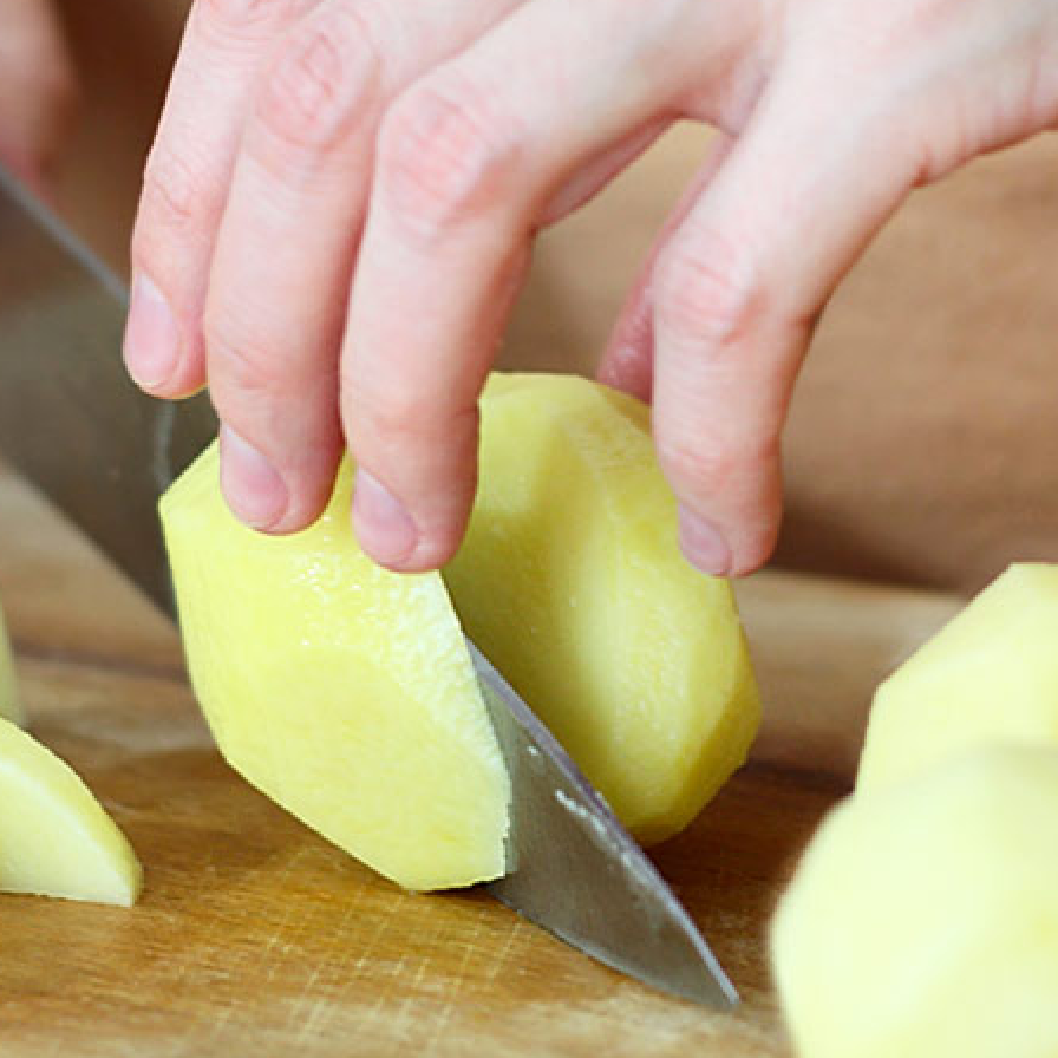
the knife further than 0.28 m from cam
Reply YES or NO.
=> YES
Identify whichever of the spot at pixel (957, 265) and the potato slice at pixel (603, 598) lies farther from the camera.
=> spot at pixel (957, 265)
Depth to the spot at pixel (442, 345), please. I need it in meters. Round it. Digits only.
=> 0.39
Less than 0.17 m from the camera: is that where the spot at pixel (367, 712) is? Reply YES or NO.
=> NO
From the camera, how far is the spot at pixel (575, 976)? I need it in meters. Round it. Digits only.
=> 0.41
